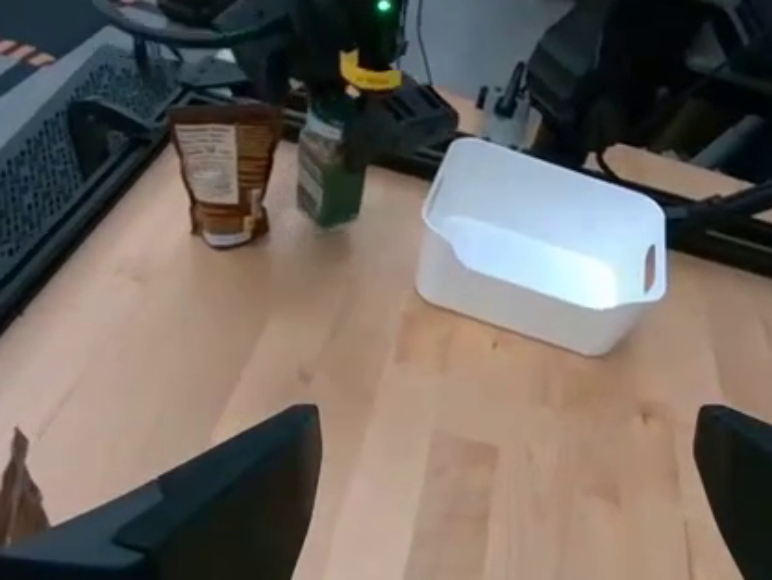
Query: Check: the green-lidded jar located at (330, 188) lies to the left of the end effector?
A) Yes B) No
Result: A
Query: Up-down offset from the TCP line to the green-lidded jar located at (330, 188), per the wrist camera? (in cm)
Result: up by 0.4 cm
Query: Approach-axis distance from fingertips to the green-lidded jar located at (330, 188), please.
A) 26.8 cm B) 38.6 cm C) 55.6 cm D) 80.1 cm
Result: B
